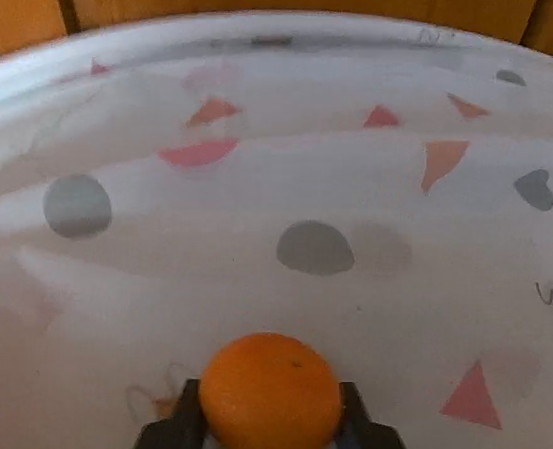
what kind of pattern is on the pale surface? it has scattered grey rounded blobs and pink and orange triangles and other cut-out shapes.
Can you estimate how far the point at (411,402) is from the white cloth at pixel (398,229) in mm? 73 mm
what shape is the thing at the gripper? it's round, like a slightly squashed ball.
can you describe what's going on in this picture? a dark gripper at the bottom of the view is at a bright orange fruit, over a pale surface with coloured shapes on it. something brown that looks like wood shows along the top edge.
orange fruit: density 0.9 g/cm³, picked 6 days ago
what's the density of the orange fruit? 0.9 g/cm³
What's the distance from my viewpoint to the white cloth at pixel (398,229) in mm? 160 mm
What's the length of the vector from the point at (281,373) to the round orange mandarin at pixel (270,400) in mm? 8 mm
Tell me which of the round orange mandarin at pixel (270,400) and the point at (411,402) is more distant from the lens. The point at (411,402)
